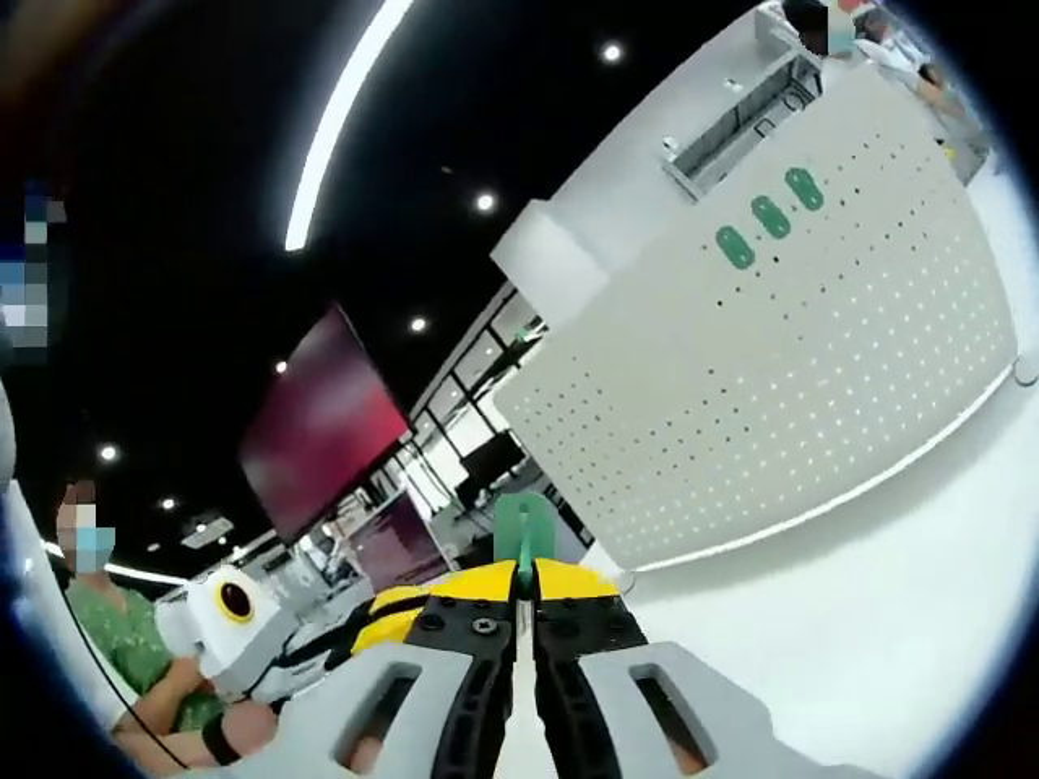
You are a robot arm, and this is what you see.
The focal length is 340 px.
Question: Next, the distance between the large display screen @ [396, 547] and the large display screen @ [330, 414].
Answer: 36.2 centimeters.

